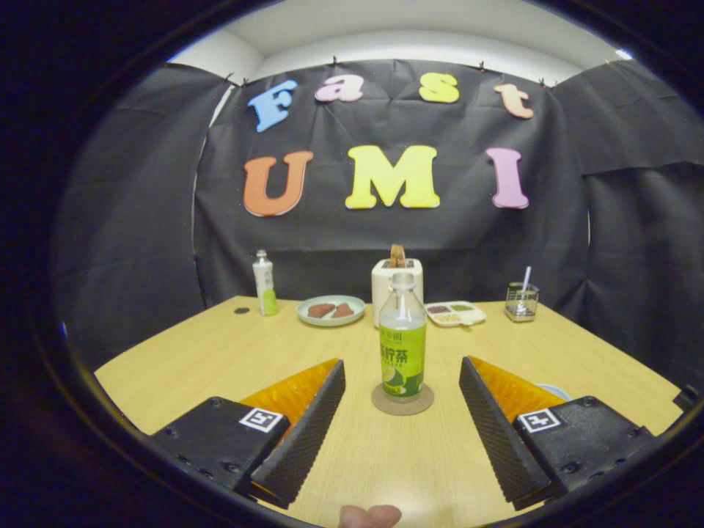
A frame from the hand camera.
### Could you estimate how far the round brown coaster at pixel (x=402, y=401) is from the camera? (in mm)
282

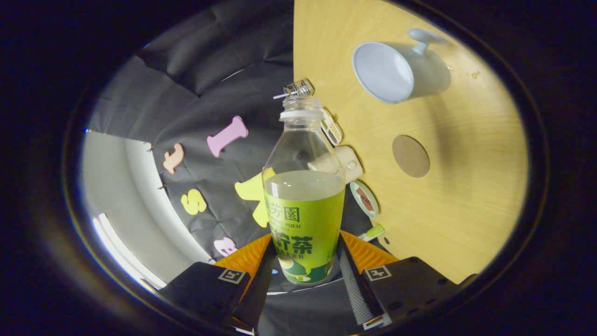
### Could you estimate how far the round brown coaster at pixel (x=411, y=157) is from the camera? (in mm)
279

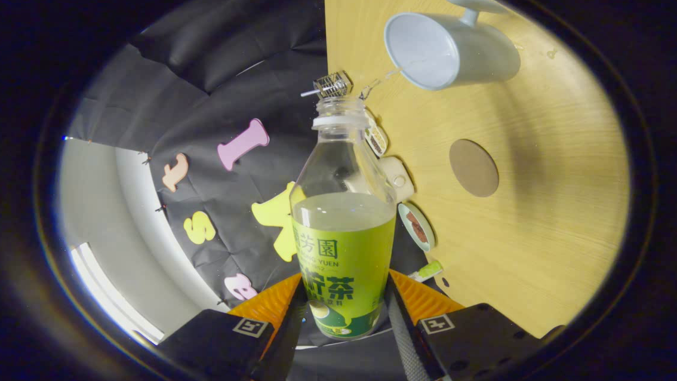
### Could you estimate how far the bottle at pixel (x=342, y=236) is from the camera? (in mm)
91

